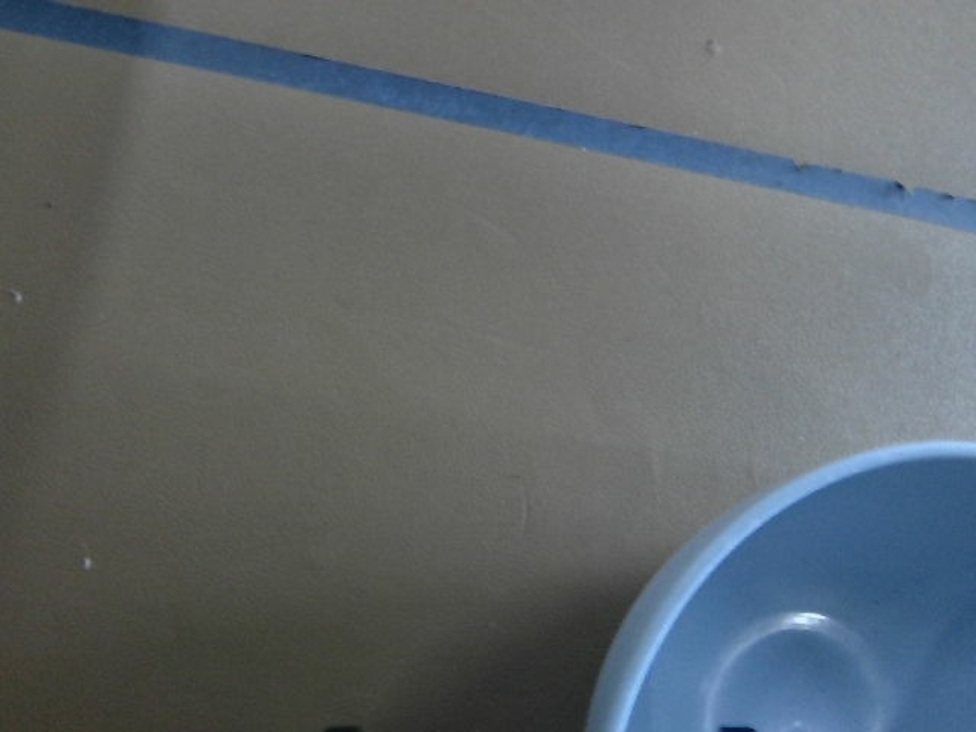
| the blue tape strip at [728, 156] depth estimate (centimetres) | 19.2 |
